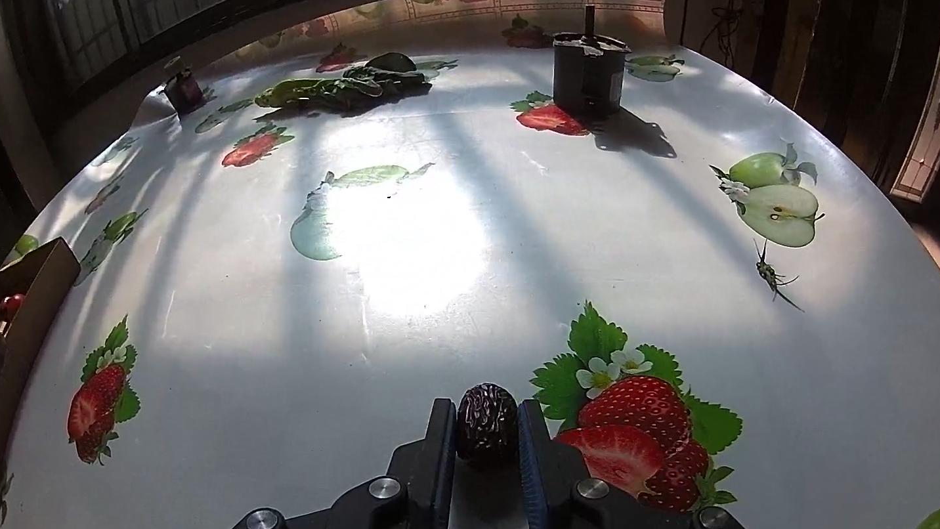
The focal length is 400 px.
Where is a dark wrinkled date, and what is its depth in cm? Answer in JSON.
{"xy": [486, 434], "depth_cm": 11.2}
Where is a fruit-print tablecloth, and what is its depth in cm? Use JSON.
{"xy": [389, 246], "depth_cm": 19.4}
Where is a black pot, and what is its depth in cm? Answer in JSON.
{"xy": [586, 72], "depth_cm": 25.9}
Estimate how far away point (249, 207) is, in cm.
23.2
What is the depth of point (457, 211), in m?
0.209
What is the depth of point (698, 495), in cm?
10.7
